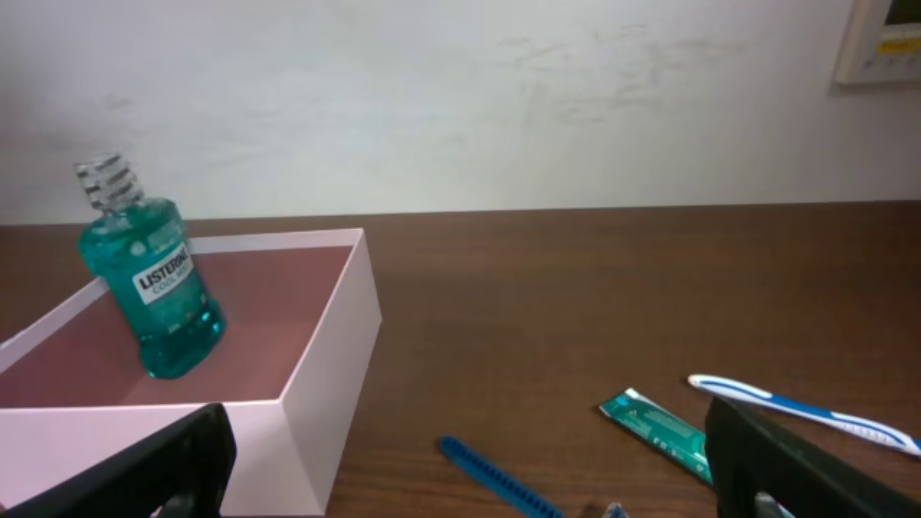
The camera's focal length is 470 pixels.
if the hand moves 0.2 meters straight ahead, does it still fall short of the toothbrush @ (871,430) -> no
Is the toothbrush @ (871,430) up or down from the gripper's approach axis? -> down
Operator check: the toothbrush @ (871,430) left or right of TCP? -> right
